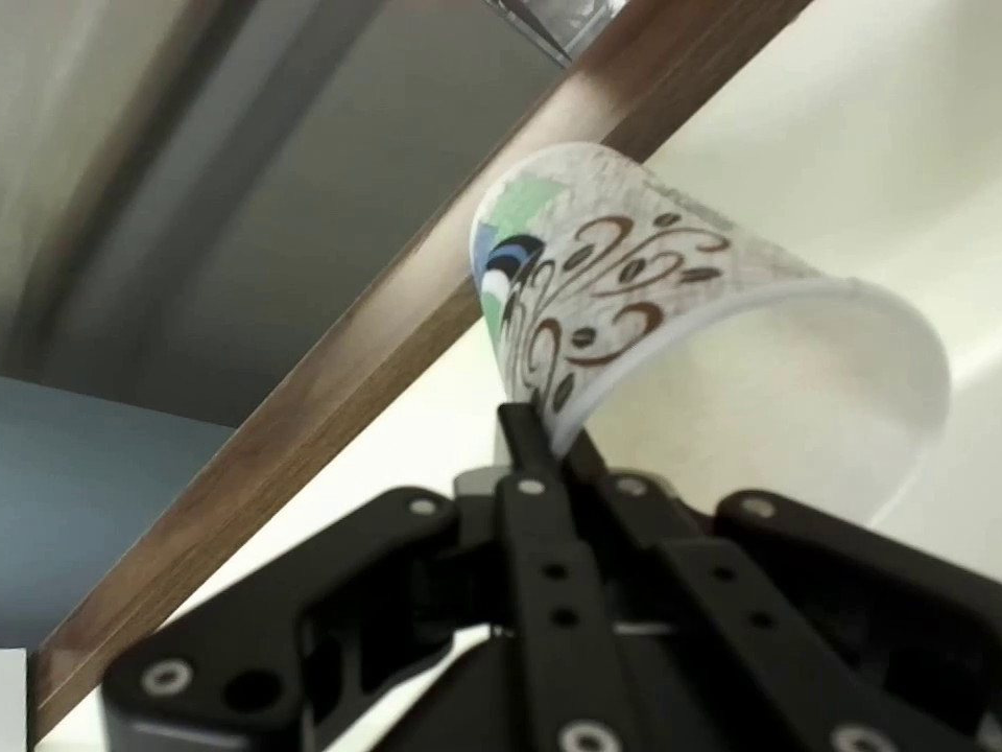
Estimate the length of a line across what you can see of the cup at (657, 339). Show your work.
True span ≈ 12.3 cm
Opposite edges: (470, 244), (913, 470)
Span in pixels = √((913 − 470)² + (470 − 244)²) = 497 px
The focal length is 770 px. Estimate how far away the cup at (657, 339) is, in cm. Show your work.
Distance = focal length × true span ÷ span in pixels = 770 × 12.3 ÷ 497 = 19.1 cm
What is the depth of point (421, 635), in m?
0.12
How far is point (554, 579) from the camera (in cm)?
9.6
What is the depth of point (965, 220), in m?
0.33
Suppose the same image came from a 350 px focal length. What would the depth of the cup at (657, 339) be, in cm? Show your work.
Distance = focal length × true span ÷ span in pixels = 350 × 12.3 ÷ 497 = 8.7 cm
